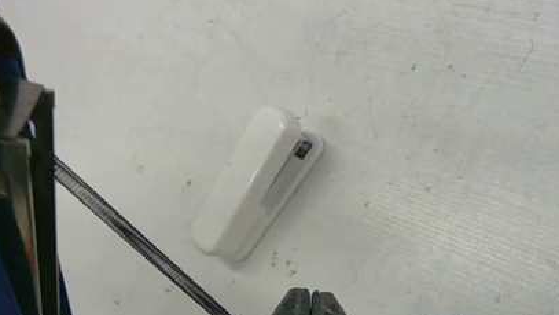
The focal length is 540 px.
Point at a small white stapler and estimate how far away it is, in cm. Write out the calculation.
Position in the image: (275, 153)
Endpoints: (203, 252), (297, 121)
Size in pixels = sqrt((297 - 203)**2 + (252 - 121)**2) = 161 px
Real size ~ 10.1 cm
Depth = focal length * real size / size in pixels = 540 * 10.1 / 161 = 33.9 cm
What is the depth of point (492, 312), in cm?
29.8
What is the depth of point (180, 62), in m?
0.43
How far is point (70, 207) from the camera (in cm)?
45.3
